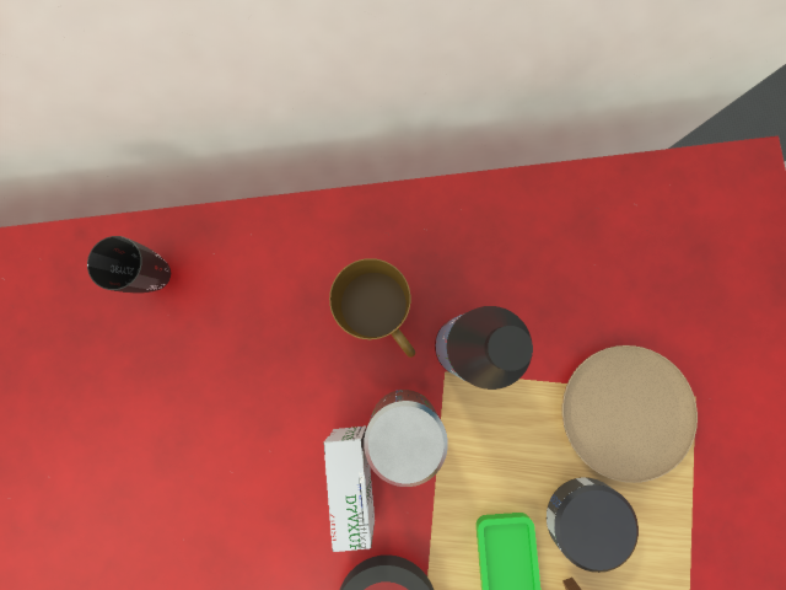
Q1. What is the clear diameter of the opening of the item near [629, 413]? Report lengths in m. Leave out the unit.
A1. 0.142

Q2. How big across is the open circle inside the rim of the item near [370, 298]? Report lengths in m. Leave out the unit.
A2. 0.078

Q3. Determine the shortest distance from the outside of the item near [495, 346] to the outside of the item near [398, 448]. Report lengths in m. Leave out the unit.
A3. 0.038

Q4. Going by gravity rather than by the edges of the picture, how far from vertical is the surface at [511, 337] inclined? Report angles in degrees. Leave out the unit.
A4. 90

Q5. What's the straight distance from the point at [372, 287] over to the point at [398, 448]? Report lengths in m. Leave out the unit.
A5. 0.190

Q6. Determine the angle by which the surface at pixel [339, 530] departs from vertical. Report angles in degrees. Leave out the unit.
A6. 90

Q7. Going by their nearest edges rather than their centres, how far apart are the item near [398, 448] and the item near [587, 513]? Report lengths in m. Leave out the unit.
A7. 0.138

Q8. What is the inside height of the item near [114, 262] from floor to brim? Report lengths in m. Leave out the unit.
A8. 0.074

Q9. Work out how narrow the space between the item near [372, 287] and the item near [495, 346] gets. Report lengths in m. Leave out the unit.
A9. 0.023

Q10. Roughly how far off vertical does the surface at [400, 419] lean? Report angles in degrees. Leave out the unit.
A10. 90

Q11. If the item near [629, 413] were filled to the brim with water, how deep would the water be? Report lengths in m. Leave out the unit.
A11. 0.010

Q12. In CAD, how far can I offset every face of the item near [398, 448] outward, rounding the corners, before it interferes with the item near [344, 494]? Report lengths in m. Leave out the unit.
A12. 0.005

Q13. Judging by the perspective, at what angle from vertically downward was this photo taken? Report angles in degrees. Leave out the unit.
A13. 6

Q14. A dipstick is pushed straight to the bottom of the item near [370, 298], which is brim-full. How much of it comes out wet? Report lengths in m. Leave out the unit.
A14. 0.070

